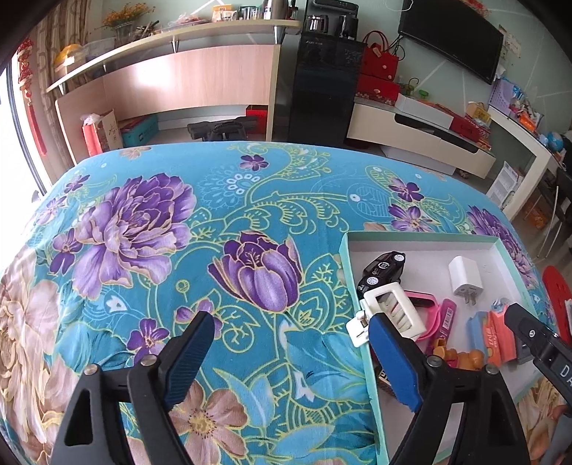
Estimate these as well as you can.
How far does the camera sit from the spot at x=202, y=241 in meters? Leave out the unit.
0.232
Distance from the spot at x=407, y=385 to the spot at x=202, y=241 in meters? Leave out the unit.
0.224
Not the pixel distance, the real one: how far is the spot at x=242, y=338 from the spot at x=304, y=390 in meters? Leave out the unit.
0.066
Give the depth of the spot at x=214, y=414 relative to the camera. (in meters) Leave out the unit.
0.121
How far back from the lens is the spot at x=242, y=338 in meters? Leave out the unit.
0.168
